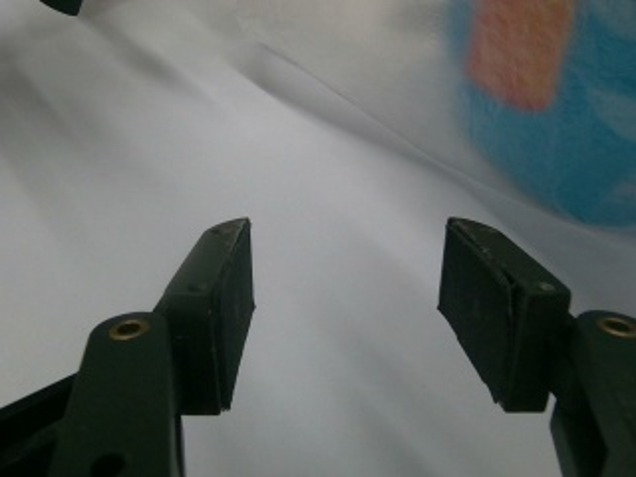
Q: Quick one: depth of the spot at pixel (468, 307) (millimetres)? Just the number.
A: 91
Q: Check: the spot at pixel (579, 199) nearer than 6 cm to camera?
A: no
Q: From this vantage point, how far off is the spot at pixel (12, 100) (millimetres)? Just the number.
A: 269
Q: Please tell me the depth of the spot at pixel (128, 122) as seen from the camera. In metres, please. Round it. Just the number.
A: 0.24
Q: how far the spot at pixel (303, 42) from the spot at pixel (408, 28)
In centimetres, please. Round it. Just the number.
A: 6
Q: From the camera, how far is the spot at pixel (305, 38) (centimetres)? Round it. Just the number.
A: 25
